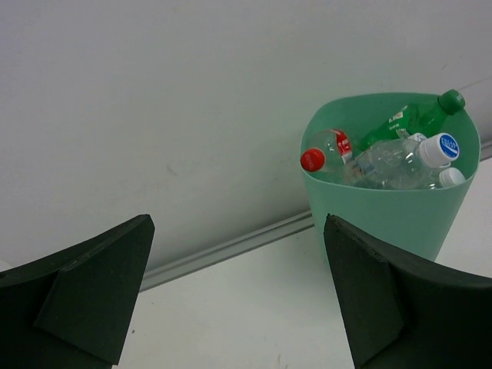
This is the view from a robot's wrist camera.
Answer left or right: which side of the hand is the green bottle seen at (424, 118) on in the photo? Right.
If the gripper's fingertips can travel only 20 cm, is the bin seen at (412, 219) within reach? (yes/no) No.
Which way do you shift the gripper sideways to widen the gap between it and the blue-capped bottle seen at (397, 164)? Left.
In the frame, which way do you look from the bin seen at (412, 219) to find the green bottle seen at (424, 118): down or up? Up.
